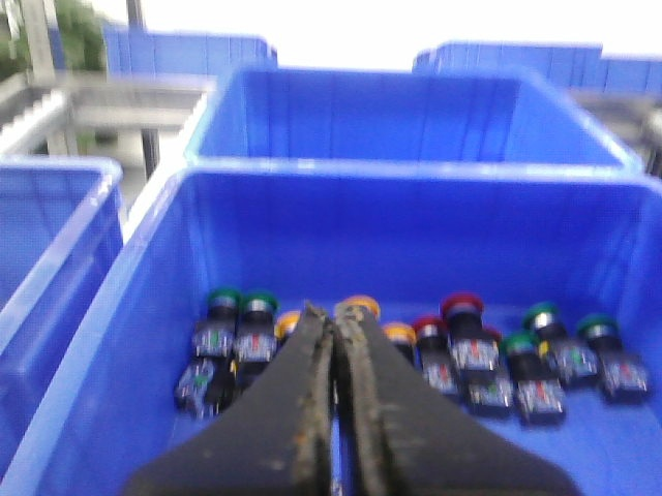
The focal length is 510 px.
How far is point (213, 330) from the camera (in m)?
0.453
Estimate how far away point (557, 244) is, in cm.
48.3
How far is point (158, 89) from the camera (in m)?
1.055
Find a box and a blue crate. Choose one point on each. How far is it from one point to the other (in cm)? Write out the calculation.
Box: at (458, 118), depth ~ 75.1 cm
Blue crate: at (60, 237), depth ~ 35.1 cm
Offset in the image plane ~ 40.9 cm
Depth offset = 75.1 - 35.1 = 40.0 cm
Total distance = sqrt(offset in the image plane**2 + depth offset**2) = sqrt(40.9**2 + 40.0**2) = 57.2 cm
